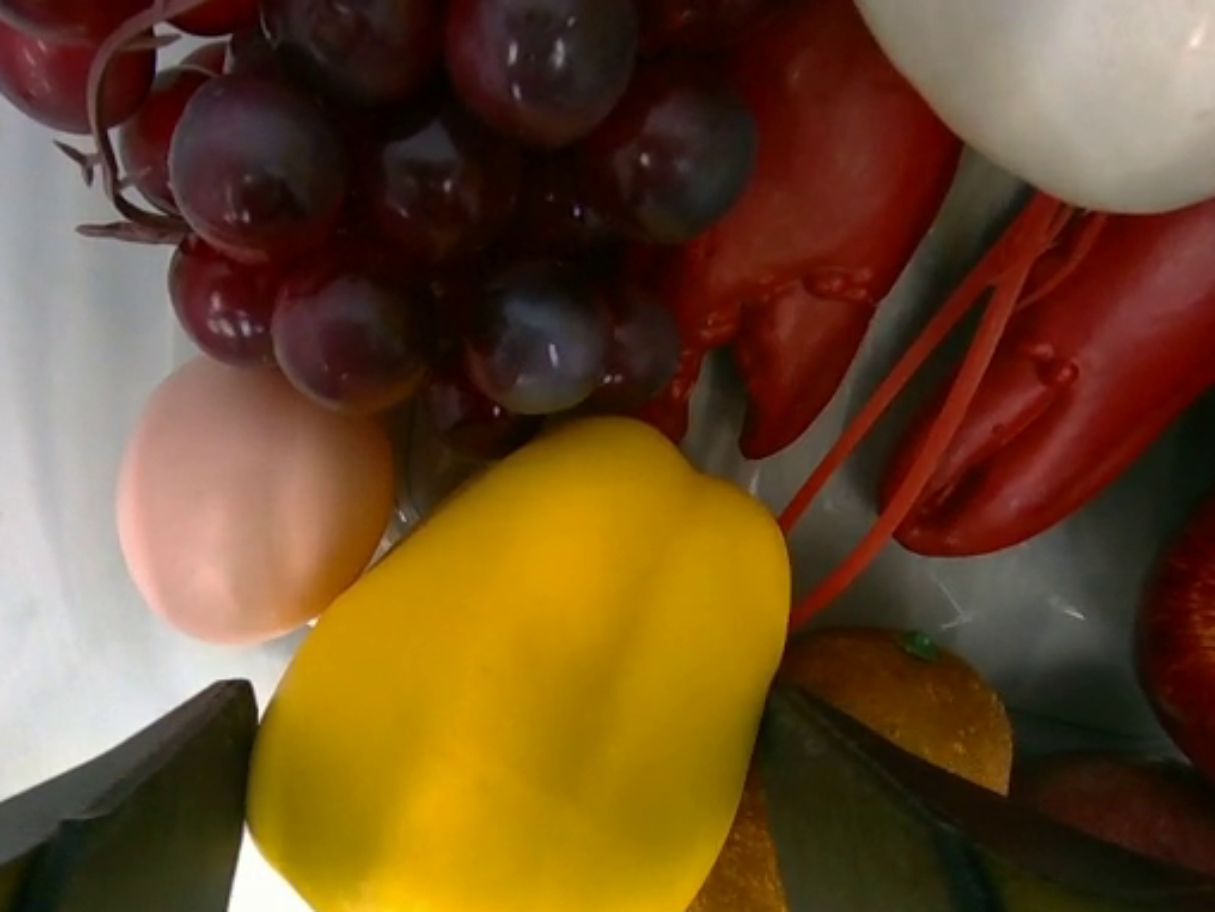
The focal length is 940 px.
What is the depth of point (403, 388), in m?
0.118
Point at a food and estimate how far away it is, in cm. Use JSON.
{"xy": [254, 491], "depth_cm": 14.9}
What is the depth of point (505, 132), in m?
0.102
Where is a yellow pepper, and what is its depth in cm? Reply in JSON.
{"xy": [503, 740], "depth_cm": 11.6}
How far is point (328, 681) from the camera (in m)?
0.125
